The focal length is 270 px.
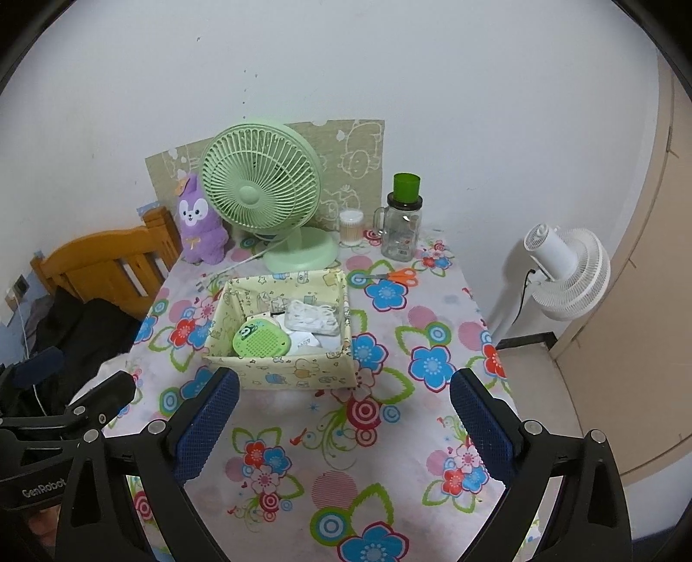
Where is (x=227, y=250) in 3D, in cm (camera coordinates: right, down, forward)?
(-30.2, -11.8, 63.9)

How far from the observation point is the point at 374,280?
537 millimetres

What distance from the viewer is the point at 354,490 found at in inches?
10.68

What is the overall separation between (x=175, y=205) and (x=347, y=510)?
0.763 metres

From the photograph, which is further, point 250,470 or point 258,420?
point 258,420

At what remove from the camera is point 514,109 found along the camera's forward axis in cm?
42.7

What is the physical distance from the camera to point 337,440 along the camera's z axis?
32.1cm

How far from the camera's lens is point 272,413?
350mm

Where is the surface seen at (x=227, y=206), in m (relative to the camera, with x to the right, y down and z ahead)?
(-0.195, -0.150, 0.399)

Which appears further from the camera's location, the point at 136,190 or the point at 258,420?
the point at 136,190

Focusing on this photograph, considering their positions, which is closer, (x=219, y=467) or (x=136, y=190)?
(x=219, y=467)

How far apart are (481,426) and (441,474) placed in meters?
0.283

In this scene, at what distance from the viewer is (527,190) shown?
1.924 ft

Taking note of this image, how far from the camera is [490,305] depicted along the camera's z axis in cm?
92.3

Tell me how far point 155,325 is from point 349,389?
1.408 feet

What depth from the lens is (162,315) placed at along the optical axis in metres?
0.488

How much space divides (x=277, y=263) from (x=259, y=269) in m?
0.048

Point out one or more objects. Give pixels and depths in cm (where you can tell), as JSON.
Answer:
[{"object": "white coiled cable", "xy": [312, 316]}, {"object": "small cotton-swab tub", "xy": [351, 227], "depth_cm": 58.5}, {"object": "white fan", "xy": [562, 273], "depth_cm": 54.1}, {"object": "pale yellow patterned box", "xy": [281, 374], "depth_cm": 32.7}]
